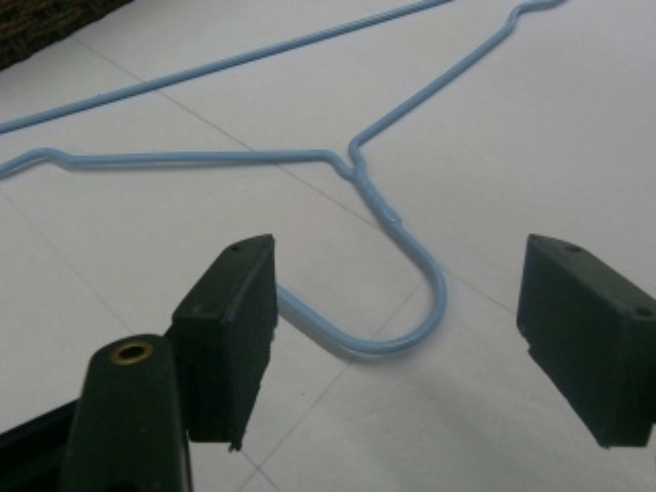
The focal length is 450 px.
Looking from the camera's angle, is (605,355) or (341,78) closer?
(605,355)

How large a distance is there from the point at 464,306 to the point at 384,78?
5.42 inches

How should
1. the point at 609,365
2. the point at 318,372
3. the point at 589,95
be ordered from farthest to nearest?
1. the point at 589,95
2. the point at 318,372
3. the point at 609,365

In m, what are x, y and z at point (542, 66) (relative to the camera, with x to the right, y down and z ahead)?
(0.113, -0.095, 0.226)

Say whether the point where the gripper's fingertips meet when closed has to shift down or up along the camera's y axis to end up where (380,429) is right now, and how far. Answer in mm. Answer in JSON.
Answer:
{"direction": "down", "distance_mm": 50}

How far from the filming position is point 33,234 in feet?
0.666

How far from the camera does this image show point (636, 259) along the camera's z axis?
157 millimetres

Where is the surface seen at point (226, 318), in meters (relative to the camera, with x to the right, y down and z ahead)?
(-0.015, 0.011, 0.069)

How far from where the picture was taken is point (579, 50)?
231 millimetres

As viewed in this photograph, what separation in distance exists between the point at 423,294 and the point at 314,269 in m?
0.043

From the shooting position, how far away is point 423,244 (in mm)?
173

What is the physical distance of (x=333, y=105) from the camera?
0.228 meters

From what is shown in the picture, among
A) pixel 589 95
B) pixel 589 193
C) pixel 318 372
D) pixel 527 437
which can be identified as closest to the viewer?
pixel 527 437

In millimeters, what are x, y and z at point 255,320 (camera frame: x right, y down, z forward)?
(-13, 14, 83)

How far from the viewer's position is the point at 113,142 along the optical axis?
0.764 feet

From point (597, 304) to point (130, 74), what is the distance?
10.79 inches

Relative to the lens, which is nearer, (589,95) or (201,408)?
(201,408)

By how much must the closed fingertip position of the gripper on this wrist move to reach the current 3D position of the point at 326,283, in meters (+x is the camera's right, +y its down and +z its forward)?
(-0.017, 0.008, 0.058)

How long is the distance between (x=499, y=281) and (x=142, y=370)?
0.430 ft

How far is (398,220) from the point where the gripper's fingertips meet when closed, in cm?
7.0

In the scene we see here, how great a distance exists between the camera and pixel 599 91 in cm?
21.0

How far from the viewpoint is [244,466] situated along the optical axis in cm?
13.7

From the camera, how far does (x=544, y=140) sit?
0.645 ft

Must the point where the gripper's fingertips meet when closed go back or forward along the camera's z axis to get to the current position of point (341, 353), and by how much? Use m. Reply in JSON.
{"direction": "forward", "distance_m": 0.041}

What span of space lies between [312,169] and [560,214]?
0.352ft

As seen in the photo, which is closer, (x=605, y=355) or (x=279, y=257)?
(x=605, y=355)

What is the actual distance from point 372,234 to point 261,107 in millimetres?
102
